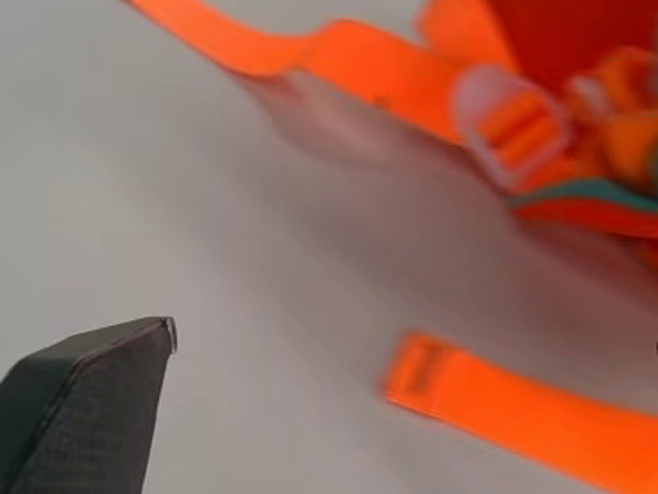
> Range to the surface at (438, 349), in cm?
20.0 centimetres
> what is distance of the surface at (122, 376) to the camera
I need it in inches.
3.3 inches
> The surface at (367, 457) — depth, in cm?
17.4 centimetres
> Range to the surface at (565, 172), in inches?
8.8 inches
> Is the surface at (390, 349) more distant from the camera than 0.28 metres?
no
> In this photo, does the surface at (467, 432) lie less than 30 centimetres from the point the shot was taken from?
yes
